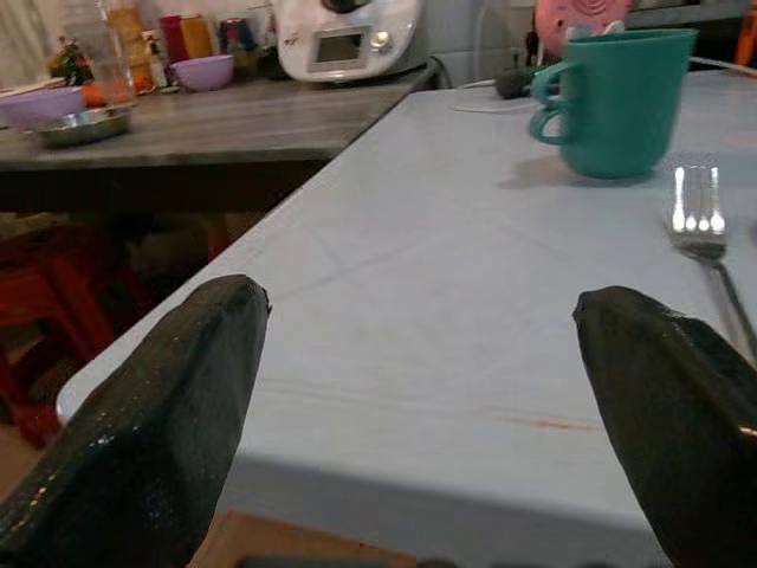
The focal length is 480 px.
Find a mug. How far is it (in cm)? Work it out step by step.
Pixel: (615, 99)
Opposite edges: (534, 97), (679, 105)
Apparent size = sqrt((679 - 534)^2 + (105 - 97)^2) = 145 px
Actual size: about 8.9 cm
Depth = focal length * actual size / apparent size = 480 * 8.9 / 145 = 29.5 cm
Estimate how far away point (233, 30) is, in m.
1.129
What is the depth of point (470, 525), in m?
0.137
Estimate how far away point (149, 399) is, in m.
0.060
